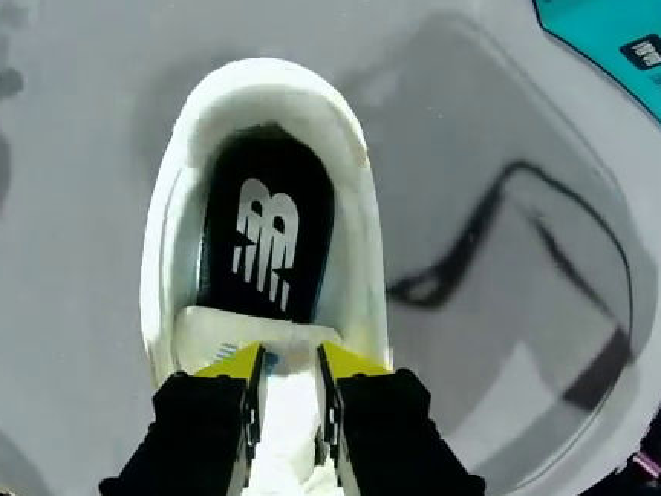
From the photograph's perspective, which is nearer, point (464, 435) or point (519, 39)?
point (519, 39)

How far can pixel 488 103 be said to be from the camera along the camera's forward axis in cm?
19.5

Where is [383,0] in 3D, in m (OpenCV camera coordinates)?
(0.043, -0.168, 0.174)

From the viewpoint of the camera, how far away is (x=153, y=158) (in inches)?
6.55

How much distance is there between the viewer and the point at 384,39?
17.8 cm

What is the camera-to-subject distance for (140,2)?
5.80 inches

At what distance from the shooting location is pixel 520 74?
197mm

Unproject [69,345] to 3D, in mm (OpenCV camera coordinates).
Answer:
(-183, 75, 170)

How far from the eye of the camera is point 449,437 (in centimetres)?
22.6

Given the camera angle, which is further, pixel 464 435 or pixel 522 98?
pixel 464 435

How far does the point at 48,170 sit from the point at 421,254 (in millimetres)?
257

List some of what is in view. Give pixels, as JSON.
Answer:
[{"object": "tongue", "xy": [288, 426]}]

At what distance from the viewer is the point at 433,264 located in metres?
0.202

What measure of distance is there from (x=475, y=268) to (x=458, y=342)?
53 mm

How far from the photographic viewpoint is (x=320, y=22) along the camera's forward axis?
0.171 meters

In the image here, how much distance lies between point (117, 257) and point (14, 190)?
0.109 metres

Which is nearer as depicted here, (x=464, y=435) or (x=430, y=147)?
(x=430, y=147)

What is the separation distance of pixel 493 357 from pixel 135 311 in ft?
0.848
